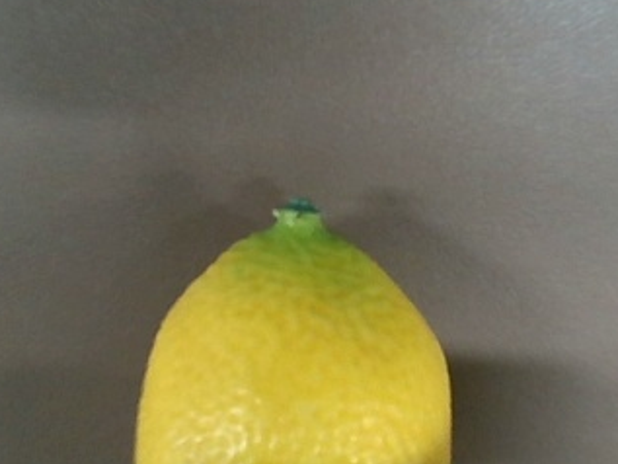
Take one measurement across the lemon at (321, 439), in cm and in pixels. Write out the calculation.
Real span ≈ 5.5 cm
Edges: (137, 432), (448, 444)
Span in the image = √((448 - 137)² + (444 - 432)²) = 311 px
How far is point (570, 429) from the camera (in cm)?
18.3
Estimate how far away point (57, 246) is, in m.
0.173
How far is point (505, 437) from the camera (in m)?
0.185
